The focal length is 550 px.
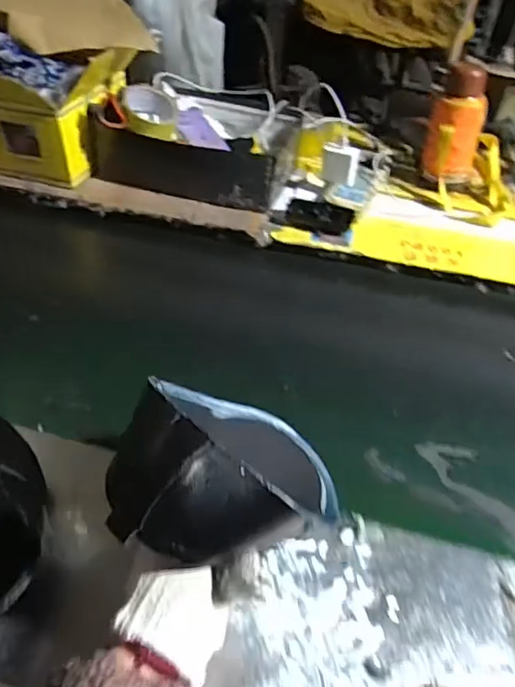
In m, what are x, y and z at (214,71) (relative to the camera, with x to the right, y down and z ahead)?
(-0.137, -0.857, 1.734)

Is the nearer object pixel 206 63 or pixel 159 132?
pixel 159 132

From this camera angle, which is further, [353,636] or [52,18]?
[52,18]

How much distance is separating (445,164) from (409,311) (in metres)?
0.320

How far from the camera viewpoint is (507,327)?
2.474 ft

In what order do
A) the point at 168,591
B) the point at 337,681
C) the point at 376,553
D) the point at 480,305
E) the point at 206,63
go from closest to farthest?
1. the point at 168,591
2. the point at 337,681
3. the point at 376,553
4. the point at 480,305
5. the point at 206,63

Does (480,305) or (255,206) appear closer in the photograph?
(480,305)

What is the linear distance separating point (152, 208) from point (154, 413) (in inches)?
22.98

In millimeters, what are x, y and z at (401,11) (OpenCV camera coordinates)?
(519, -1198, 1986)

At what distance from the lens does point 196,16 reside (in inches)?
64.20

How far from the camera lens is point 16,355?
710mm

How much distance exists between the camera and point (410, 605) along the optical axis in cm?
47.4

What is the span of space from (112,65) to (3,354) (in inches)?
21.75

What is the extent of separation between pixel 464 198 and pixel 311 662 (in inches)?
33.14

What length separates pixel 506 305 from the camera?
78.8 cm

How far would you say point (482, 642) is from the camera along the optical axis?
45.6cm

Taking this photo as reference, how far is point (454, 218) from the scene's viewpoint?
944 millimetres

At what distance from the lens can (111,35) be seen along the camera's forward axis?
0.854m

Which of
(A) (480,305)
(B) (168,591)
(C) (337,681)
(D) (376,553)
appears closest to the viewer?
(B) (168,591)

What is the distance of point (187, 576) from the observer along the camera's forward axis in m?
0.373

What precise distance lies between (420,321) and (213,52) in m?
1.319

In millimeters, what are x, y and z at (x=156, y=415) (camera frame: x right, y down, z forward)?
(-74, 53, 404)

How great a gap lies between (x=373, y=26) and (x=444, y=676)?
2.236 metres
